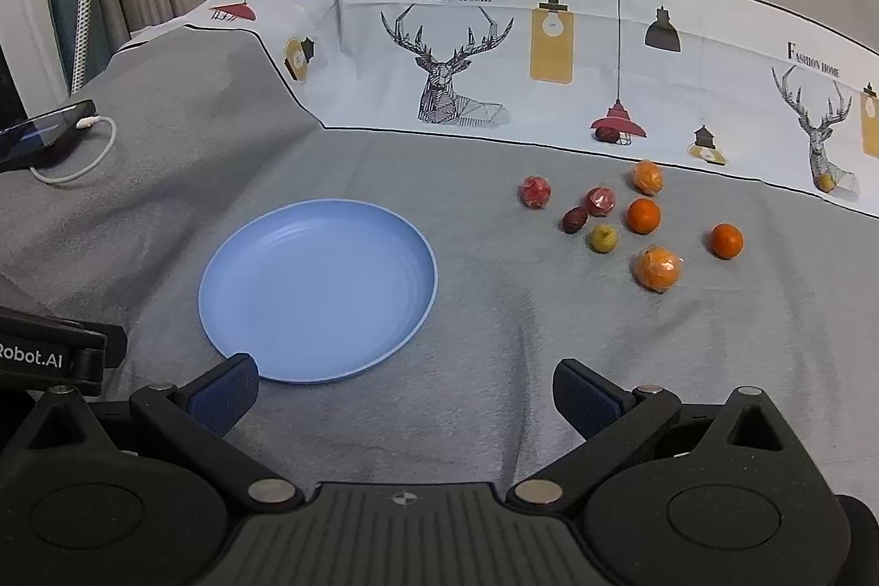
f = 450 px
Operator: Tell me how wide the light blue plate is.
Robot: 199 mm
Operator: the red fruit at (536, 191) vs the light blue plate, which is further away
Robot: the red fruit
